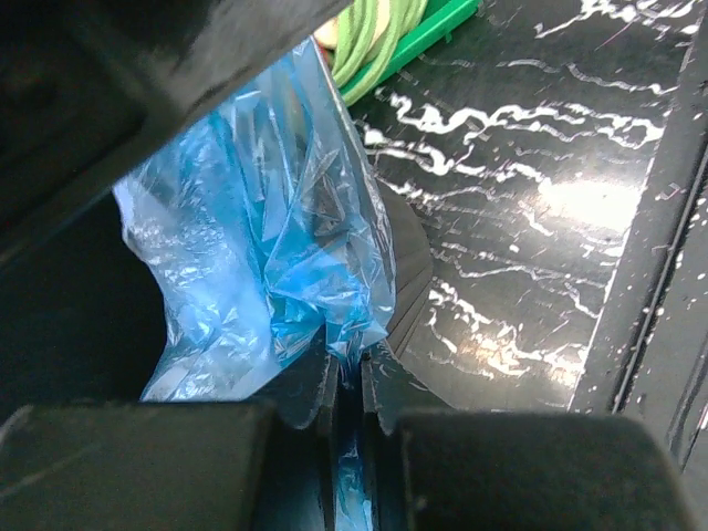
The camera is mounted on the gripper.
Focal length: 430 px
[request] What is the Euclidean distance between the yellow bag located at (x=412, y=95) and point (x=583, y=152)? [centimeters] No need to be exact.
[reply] I can't see the yellow bag here.
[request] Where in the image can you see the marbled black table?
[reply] (x=520, y=221)
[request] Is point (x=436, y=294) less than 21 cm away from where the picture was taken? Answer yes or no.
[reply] no
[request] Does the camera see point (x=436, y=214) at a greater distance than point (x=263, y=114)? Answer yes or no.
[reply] yes
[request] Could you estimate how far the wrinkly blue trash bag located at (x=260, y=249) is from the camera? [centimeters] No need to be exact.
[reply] roughly 13 cm
